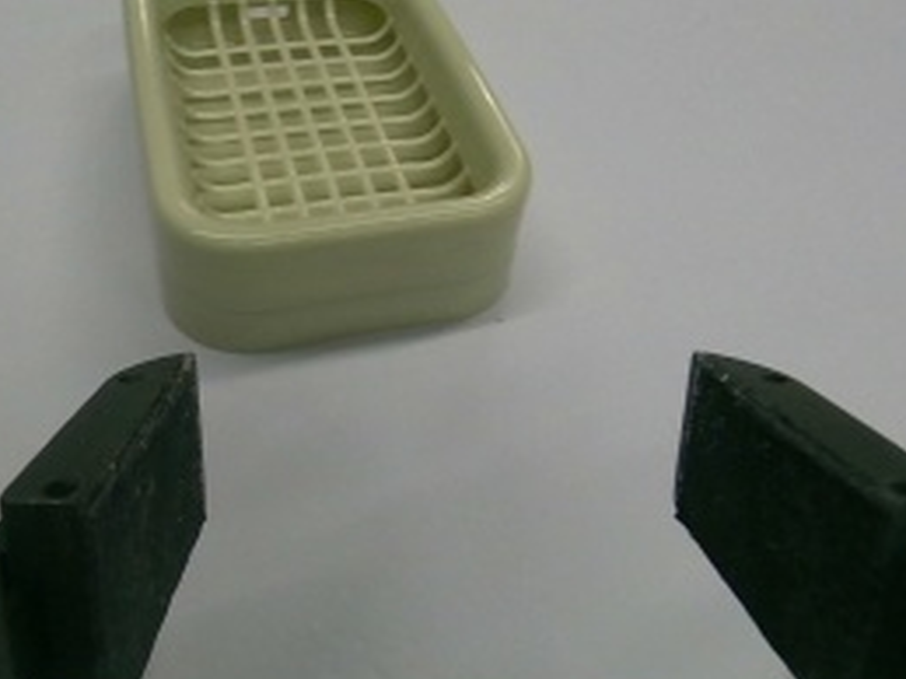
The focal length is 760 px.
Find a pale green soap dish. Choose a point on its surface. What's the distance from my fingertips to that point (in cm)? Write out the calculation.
Where the fingertips would meet: at (425, 411), depth ~ 11.4 cm
Pale green soap dish: at (337, 155), depth ~ 19.4 cm
Forward = object depth - fingertip depth = 19.4 - 11.4 = 8.0 cm
Right of the fingertips ~ -1.6 cm
Down from the fingertips ~ -6.0 cm
Distance = sqrt(forward**2 + right**2 + down**2) = sqrt(8.0**2 + (-1.6)**2 + (-6.0)**2) = 10.1 cm
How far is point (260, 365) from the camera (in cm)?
17.2
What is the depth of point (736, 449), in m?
0.088
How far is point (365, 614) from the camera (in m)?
0.140
